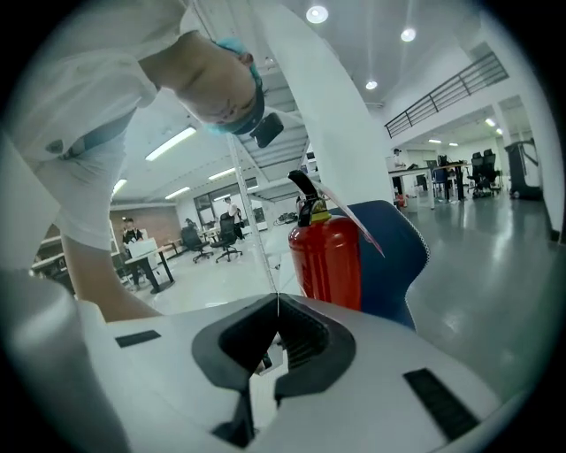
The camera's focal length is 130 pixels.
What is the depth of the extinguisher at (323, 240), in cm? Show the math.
Real size: about 10.7 cm
Endpoints: (289, 240), (357, 240)
Size in pixels = 357 - 289 = 68 px
Distance from the camera = focal length * real size / size in pixels = 130 * 10.7 / 68 = 20.5 cm
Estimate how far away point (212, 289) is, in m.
1.769
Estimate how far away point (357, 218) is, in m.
0.442
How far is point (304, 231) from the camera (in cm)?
20.7
